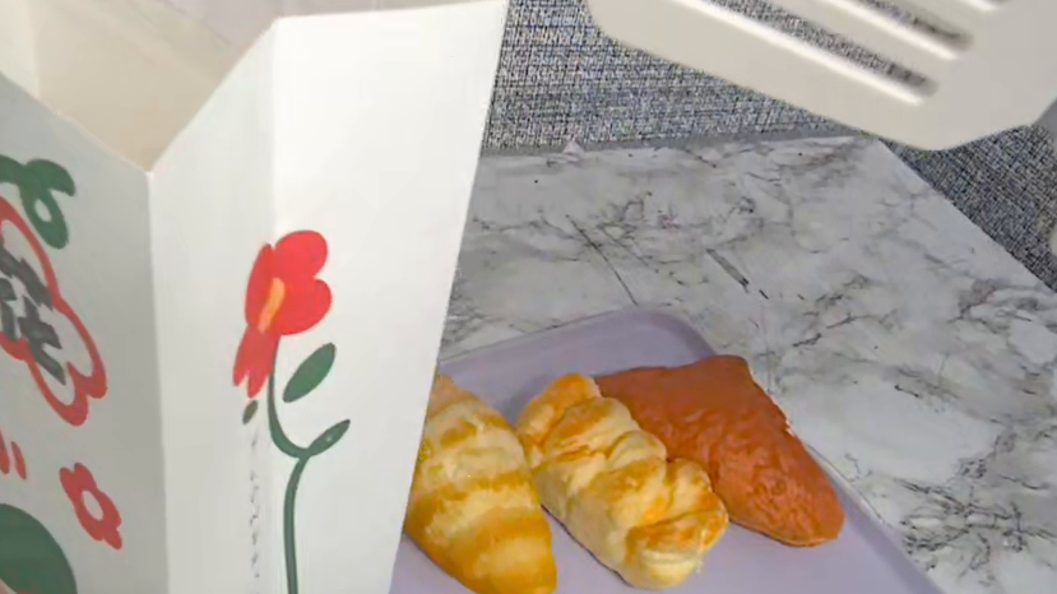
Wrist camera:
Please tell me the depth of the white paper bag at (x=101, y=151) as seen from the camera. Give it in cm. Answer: ~12.5cm
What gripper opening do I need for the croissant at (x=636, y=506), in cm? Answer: ~5.8cm
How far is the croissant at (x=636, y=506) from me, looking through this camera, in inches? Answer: ~15.7in
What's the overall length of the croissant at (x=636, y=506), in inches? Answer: ~4.1in
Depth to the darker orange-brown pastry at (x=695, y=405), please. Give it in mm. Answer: ~447mm
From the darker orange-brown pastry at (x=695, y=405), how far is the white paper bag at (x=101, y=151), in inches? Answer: ~14.6in
